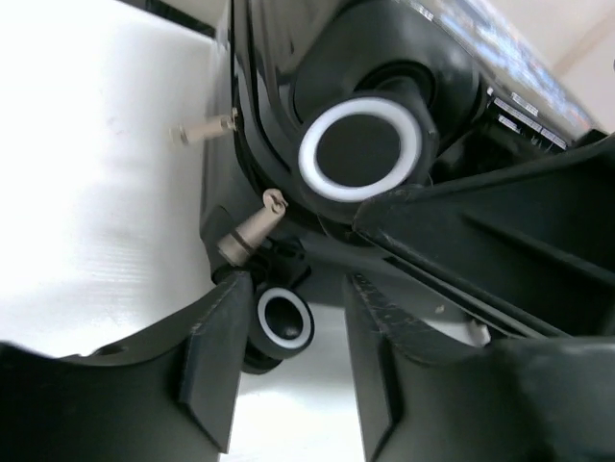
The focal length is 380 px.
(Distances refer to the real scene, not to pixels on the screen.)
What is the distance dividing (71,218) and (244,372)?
170mm

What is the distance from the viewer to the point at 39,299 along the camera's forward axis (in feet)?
0.766

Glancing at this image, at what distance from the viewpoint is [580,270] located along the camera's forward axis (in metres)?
0.113

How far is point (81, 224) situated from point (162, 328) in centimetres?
23.1

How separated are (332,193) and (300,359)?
0.643ft

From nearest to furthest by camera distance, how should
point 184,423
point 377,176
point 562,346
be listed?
1. point 562,346
2. point 184,423
3. point 377,176

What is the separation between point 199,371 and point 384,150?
0.110 meters

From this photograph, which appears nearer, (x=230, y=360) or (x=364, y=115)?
(x=230, y=360)

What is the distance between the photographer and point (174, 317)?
9.6 centimetres

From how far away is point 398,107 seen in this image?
153 millimetres

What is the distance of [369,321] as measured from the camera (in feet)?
0.304

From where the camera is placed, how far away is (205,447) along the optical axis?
0.089 metres

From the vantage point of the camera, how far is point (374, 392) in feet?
0.282

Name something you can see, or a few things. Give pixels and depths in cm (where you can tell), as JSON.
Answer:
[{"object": "larger white-ringed wheel", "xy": [360, 144], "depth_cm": 15.6}, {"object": "small white-ringed wheel", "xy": [283, 322]}]

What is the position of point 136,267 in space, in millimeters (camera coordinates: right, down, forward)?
(-129, 23, 279)

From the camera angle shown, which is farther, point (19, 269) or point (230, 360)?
point (19, 269)

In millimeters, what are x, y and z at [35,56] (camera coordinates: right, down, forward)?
(-249, -163, 337)

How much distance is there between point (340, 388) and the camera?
312 mm
